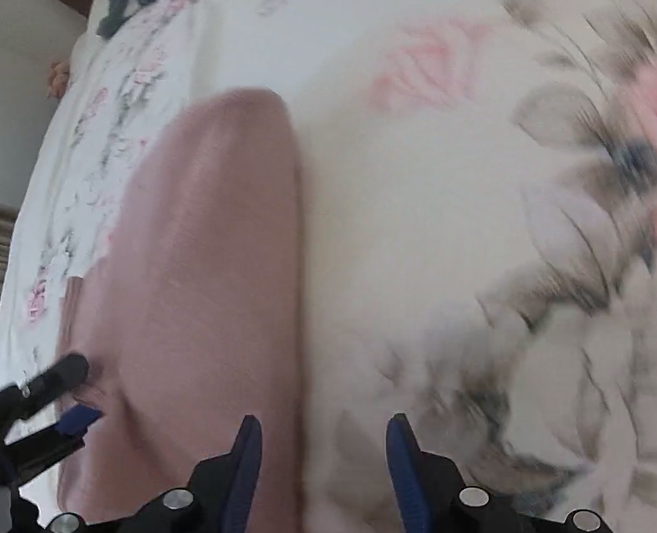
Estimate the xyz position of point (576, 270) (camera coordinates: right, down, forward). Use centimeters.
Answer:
(8.5, -0.2, 11.5)

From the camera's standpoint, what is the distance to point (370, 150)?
0.188m

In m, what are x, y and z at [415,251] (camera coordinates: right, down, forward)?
(0.036, -0.007, 0.159)

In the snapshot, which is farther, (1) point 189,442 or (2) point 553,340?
(1) point 189,442

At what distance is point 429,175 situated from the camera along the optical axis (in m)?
0.165

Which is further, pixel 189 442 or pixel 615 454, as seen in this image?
pixel 189 442

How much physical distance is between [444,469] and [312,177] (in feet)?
0.540

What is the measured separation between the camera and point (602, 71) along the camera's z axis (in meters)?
0.126

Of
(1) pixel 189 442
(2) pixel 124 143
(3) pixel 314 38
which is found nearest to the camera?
(1) pixel 189 442

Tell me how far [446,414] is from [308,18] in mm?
315

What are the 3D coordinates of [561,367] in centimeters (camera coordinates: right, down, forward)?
(7.7, 3.0, 10.9)

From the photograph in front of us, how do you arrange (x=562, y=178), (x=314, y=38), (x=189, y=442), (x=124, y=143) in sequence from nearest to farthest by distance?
(x=562, y=178) < (x=189, y=442) < (x=314, y=38) < (x=124, y=143)

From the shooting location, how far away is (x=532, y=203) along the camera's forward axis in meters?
0.133

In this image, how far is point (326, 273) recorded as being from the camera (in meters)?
0.185

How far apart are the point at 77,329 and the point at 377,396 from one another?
1.215 ft

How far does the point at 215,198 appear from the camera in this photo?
0.180 m

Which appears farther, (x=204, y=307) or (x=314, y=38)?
(x=314, y=38)

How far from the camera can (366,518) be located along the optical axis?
0.132 metres

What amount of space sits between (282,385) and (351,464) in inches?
1.82

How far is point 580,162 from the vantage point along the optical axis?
0.125m

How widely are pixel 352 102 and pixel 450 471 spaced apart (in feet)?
0.629

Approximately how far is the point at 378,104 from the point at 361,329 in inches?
4.66

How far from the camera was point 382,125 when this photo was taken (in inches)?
7.36
